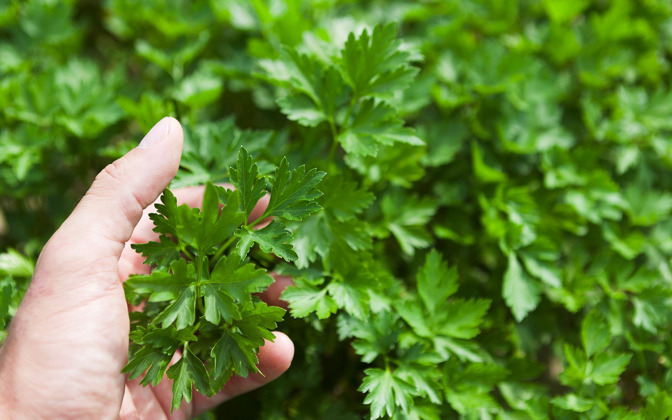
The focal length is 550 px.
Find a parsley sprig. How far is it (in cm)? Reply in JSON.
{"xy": [214, 278], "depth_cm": 20.2}
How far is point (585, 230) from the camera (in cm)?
29.6
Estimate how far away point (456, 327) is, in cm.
24.5
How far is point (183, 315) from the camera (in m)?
0.201
